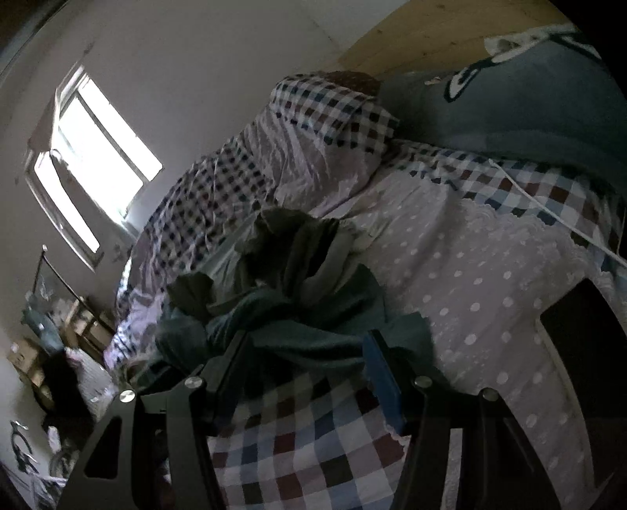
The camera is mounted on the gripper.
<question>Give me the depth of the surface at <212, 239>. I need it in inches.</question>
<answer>Roughly 28.0 inches.</answer>
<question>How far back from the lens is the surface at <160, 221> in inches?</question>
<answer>Roughly 33.1 inches.</answer>
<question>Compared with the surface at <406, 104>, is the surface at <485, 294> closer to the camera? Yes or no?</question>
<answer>Yes.</answer>
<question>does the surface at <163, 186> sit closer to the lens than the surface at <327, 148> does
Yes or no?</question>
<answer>No.</answer>
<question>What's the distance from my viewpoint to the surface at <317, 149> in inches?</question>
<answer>Roughly 22.1 inches.</answer>
